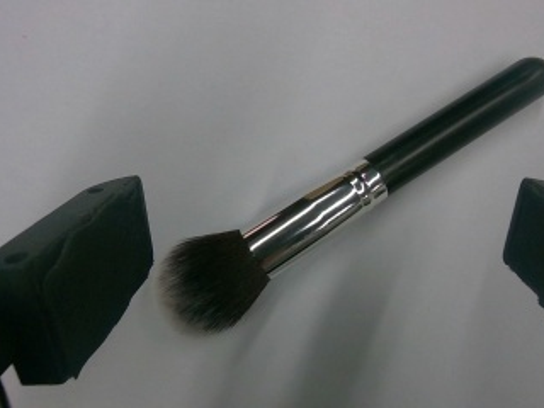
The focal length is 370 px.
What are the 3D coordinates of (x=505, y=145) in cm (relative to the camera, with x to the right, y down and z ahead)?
(9.3, -2.3, 13.9)

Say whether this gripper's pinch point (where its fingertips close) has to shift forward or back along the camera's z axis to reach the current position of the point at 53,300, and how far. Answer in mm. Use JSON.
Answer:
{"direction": "back", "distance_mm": 54}

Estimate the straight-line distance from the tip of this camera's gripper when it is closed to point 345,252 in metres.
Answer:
0.035

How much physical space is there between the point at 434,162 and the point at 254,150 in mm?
68

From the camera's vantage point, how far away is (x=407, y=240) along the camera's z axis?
138 millimetres

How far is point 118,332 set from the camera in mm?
142

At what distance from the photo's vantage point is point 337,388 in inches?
5.28

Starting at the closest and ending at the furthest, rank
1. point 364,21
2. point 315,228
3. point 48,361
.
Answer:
point 48,361 < point 315,228 < point 364,21

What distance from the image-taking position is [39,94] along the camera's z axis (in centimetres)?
15.3

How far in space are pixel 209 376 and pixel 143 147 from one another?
9.1cm

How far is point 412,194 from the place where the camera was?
14.0 centimetres

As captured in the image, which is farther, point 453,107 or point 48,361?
point 453,107

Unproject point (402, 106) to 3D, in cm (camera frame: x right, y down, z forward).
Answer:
(5.2, -3.9, 14.4)

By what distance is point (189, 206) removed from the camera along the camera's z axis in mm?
145

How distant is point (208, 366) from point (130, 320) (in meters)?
0.034

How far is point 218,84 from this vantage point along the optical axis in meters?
0.149

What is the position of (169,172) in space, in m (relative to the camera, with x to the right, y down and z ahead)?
(-0.039, -0.012, 0.147)

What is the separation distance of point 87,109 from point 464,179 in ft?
0.497

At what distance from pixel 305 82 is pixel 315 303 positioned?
87mm

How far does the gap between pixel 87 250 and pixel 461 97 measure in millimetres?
130

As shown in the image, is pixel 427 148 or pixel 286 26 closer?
pixel 427 148

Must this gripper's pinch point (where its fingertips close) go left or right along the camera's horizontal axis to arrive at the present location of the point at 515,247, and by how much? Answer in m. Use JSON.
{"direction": "right", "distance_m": 0.038}

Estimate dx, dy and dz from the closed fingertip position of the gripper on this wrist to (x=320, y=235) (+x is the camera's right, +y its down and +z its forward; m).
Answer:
(-0.002, 0.009, 0.016)

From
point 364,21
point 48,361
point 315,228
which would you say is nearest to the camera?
point 48,361

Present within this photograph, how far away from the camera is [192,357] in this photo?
139 millimetres

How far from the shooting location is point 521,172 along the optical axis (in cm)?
13.8
